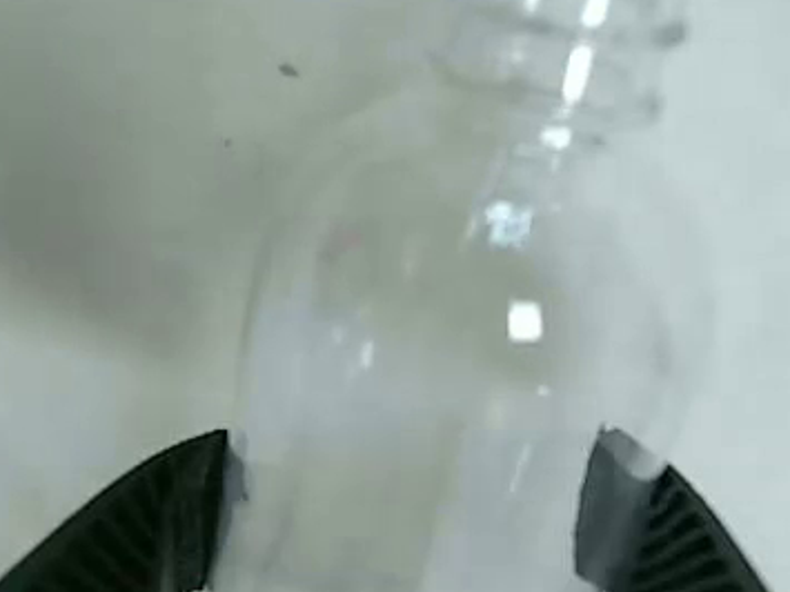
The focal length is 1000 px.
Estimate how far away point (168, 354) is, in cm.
13.8
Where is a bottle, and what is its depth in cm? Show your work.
Pixel: (475, 314)
Endpoints: (241, 386), (666, 443)
Size in the image = sqrt((666 - 241)^2 + (443 - 386)^2) = 429 px
Real size ≈ 5.6 cm
Depth = focal length * real size / size in the image = 1000 * 5.6 / 429 = 13.1 cm
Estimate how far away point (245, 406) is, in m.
0.135
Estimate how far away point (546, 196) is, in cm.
11.6
